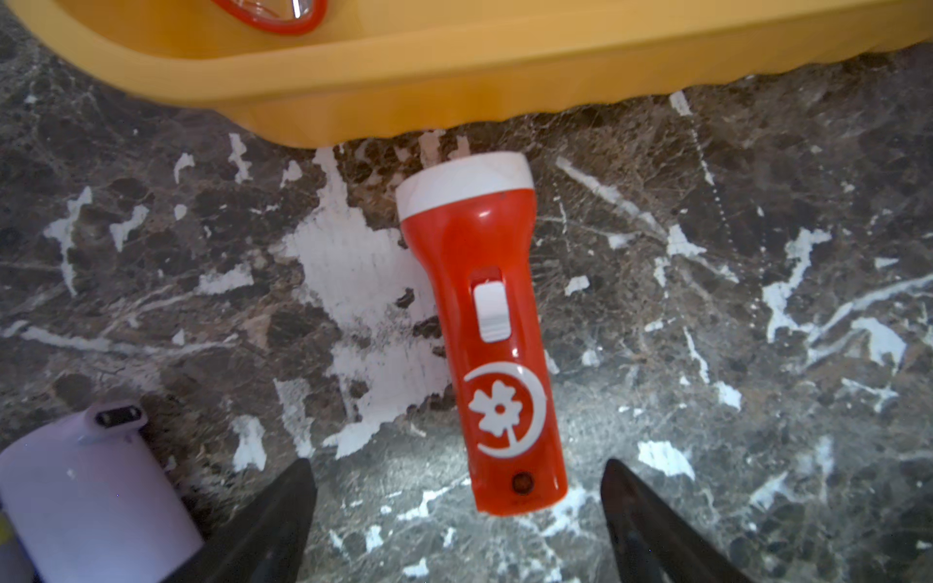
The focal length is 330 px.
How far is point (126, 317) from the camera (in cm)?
14.1
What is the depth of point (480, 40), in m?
0.069
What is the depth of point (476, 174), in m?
0.093
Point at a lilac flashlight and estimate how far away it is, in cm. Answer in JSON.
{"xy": [90, 505], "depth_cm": 11.2}
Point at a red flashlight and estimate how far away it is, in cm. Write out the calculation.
Location: (479, 327)
Endpoints: (459, 159), (520, 513)
Size in the image = sqrt((520 - 459)^2 + (513 - 159)^2) = 359 px
Actual size: about 11.2 cm
Distance from the camera = focal length * actual size / size in the image = 330 * 11.2 / 359 = 10.3 cm
